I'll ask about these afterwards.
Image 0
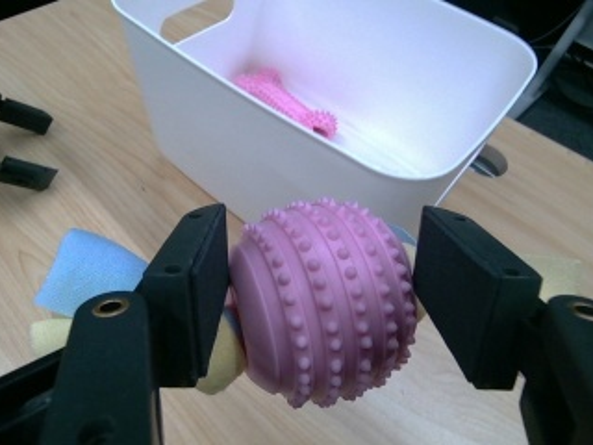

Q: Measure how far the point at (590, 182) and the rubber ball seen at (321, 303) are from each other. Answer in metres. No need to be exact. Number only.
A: 0.44
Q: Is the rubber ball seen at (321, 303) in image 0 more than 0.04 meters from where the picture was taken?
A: Yes.
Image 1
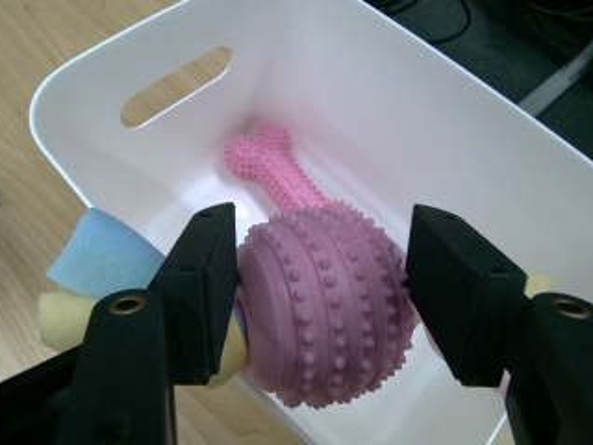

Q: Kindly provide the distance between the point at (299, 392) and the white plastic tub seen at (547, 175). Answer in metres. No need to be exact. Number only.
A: 0.18
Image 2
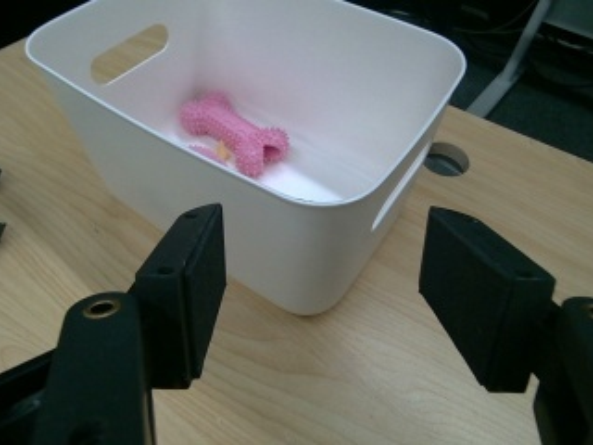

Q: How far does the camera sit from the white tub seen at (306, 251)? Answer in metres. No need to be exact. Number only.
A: 0.22
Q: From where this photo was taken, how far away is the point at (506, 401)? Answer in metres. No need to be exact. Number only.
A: 0.27
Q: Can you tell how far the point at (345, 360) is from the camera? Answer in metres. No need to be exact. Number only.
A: 0.29
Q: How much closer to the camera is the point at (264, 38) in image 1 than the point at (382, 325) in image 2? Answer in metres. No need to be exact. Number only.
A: 0.04
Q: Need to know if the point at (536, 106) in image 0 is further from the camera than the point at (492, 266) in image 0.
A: Yes.
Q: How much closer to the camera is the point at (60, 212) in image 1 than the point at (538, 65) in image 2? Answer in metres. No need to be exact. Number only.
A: 1.36
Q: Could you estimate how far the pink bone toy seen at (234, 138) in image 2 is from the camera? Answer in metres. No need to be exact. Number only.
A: 0.38
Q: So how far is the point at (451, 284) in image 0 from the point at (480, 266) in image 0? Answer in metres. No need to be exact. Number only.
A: 0.01
